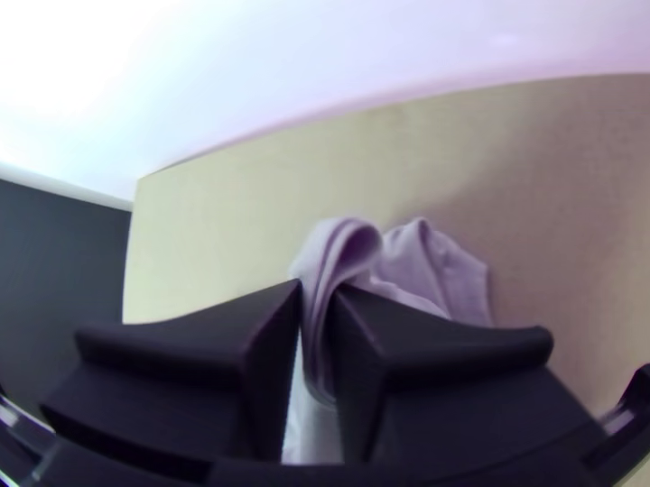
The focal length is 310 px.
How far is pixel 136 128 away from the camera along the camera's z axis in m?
0.333

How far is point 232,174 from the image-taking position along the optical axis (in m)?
0.345

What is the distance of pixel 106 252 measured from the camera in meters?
1.284

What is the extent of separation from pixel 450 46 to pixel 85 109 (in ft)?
1.306

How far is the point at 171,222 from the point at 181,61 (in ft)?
0.955

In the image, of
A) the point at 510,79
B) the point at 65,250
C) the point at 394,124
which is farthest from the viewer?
the point at 65,250

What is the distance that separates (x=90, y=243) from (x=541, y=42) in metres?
1.702

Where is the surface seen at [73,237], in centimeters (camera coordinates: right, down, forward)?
(-122.0, 1.5, 114.9)

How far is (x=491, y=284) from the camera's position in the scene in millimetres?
167

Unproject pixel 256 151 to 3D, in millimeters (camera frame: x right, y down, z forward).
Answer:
(-74, -99, 321)

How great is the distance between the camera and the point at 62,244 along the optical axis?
3.618ft

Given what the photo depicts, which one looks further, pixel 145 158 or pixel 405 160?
pixel 145 158

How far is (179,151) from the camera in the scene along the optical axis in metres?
0.414

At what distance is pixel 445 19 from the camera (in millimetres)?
140

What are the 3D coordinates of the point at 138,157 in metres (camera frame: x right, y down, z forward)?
(-0.322, -0.141, 0.450)

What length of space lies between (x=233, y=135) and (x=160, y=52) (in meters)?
0.164

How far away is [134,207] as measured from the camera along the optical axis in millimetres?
576

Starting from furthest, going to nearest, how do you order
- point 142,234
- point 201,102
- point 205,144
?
point 142,234 > point 205,144 > point 201,102

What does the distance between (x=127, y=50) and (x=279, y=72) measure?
0.133 m

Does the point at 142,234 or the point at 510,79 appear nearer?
the point at 510,79

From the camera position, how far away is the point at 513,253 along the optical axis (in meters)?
0.162

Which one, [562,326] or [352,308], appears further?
[562,326]

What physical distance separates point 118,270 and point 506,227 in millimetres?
1642
